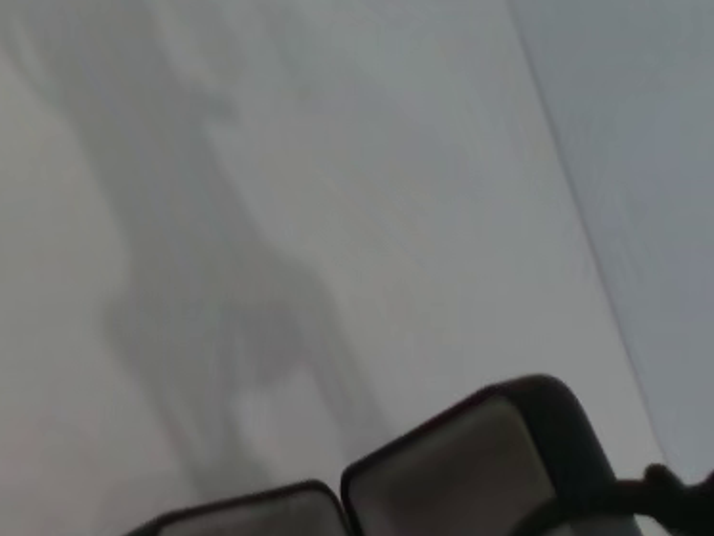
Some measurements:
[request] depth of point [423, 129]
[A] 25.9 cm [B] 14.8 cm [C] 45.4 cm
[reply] C
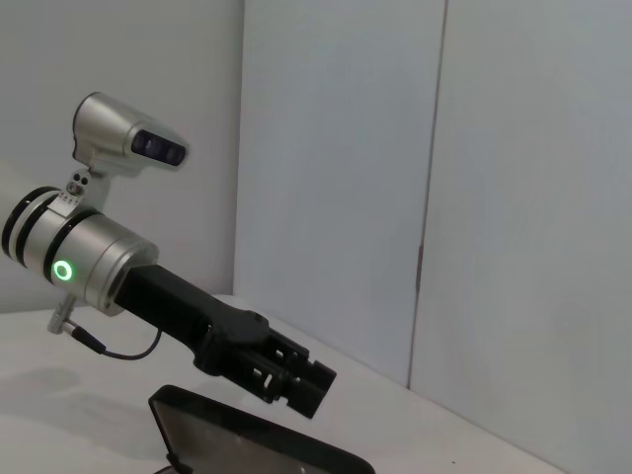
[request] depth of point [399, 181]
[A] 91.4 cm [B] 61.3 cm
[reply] B
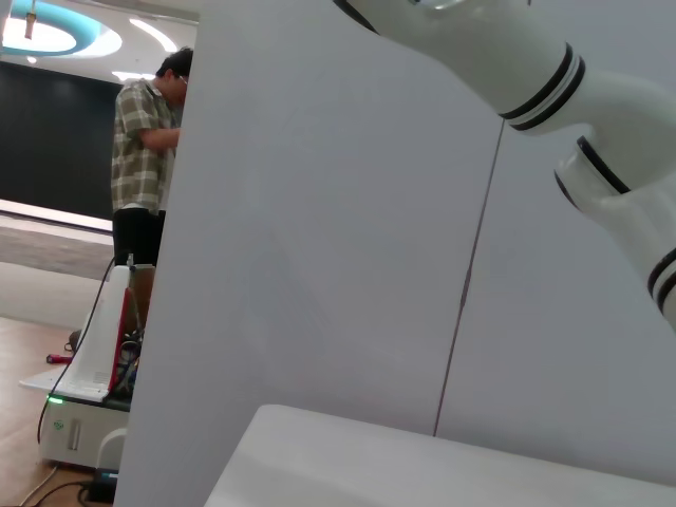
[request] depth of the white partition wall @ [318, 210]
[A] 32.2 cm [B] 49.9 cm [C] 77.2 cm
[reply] C
